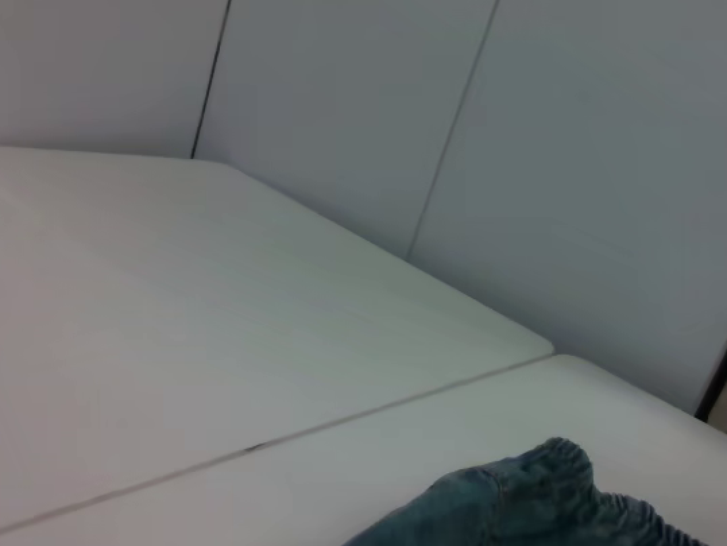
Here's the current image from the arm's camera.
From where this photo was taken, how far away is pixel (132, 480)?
0.449 m
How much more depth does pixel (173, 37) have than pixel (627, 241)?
0.178 m
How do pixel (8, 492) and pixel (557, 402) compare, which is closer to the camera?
Pixel (8, 492)
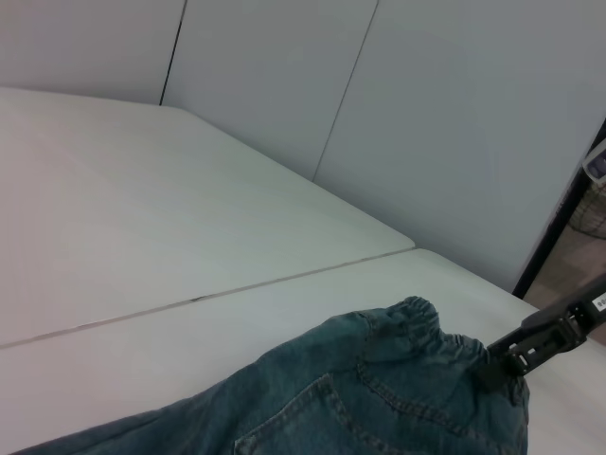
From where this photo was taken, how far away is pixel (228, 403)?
0.359 m
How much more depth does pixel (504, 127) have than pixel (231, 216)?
0.115 m
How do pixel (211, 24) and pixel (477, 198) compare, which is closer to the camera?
Pixel (477, 198)
